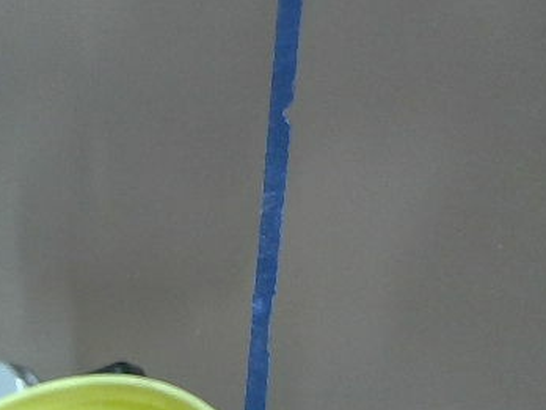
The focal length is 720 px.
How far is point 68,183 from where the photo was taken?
1.103 ft

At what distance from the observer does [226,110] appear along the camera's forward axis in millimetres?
300

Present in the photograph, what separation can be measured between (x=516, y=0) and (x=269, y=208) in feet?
0.394

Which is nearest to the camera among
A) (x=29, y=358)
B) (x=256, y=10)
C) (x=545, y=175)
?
(x=545, y=175)

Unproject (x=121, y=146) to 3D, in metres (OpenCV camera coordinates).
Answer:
(-0.068, -0.026, 0.322)

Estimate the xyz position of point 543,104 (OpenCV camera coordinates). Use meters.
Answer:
(0.092, -0.035, 0.259)

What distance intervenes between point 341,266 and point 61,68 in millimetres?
155

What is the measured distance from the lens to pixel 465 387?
288 mm

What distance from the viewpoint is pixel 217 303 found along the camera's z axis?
320 mm

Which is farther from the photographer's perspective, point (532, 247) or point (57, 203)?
point (57, 203)

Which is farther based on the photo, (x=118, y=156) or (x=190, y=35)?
(x=118, y=156)

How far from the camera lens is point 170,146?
31.3 cm

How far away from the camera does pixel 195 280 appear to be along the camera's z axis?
0.322 metres

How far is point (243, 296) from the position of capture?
315mm

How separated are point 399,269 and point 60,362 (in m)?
0.179

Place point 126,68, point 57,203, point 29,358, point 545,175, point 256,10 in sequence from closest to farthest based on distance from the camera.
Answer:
point 545,175, point 256,10, point 126,68, point 57,203, point 29,358

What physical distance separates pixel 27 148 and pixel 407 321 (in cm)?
19.2

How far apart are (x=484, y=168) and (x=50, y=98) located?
0.633 ft

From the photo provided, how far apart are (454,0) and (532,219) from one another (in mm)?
82

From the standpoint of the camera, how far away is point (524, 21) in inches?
10.05

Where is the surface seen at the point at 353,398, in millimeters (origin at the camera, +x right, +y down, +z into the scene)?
(32, 79, 306)

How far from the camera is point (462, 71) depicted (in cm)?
26.5

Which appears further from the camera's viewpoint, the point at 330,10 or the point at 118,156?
the point at 118,156
